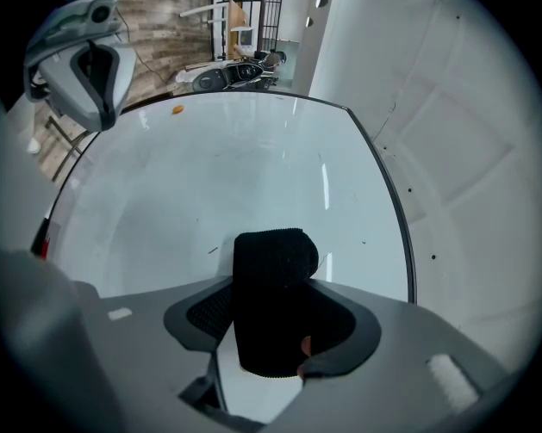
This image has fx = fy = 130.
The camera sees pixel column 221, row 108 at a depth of twenty-two centimetres.
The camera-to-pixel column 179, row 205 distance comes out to fourteen centimetres.
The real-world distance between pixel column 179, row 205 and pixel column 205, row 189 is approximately four centimetres.
